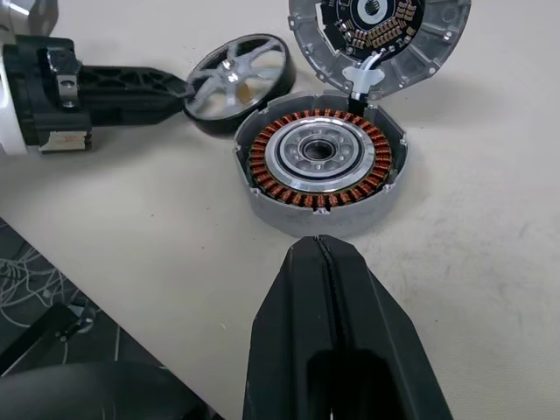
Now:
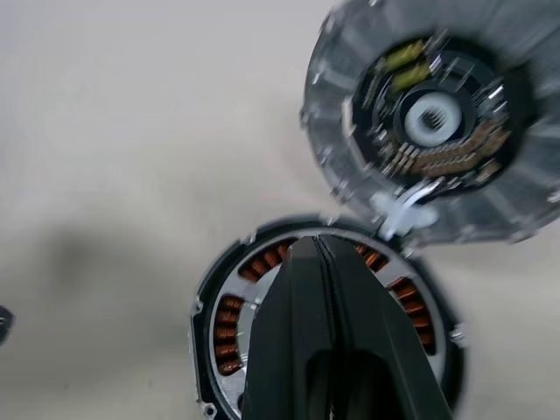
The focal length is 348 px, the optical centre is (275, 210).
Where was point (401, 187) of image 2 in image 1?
[360, 59]
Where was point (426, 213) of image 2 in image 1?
[378, 72]
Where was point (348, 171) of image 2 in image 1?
[325, 56]
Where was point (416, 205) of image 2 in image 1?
[371, 68]
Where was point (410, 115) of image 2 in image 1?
[360, 4]
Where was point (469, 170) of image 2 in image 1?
[399, 35]
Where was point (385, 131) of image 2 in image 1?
[346, 20]
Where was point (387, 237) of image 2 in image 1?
[357, 97]
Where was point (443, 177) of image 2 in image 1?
[385, 45]
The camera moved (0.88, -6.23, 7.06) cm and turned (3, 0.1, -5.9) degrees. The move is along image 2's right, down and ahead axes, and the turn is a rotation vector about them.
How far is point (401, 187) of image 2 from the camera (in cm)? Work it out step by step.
Same point in image 1: (360, 59)
Lens distortion: small
With the camera's turn undone = (360, 59) rotated by (-3, -0.1, 5.9) degrees = (371, 89)
Disparity in y = 89 - 187 = -98 px
Pixels from centre = 89 - 210 = -121 px
Depth = (focal length * move down - pixels from centre * move ahead) / disparity = (348 * (-6.23) - (-121) * 7.06) / (-98) = (-2168.04 - (-854.26)) / (-98) = -1313.78 / (-98) = 13.4 cm
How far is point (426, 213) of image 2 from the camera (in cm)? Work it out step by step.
Same point in image 1: (378, 72)
Lens distortion: small
With the camera's turn undone = (378, 72) rotated by (-3, -0.1, 5.9) degrees = (388, 104)
Disparity in y = 104 - 213 = -109 px
Pixels from centre = 104 - 210 = -106 px
Depth = (focal length * move down - pixels from centre * move ahead) / disparity = (348 * (-6.23) - (-106) * 7.06) / (-109) = (-2168.04 - (-748.36)) / (-109) = -1419.68 / (-109) = 13.0 cm
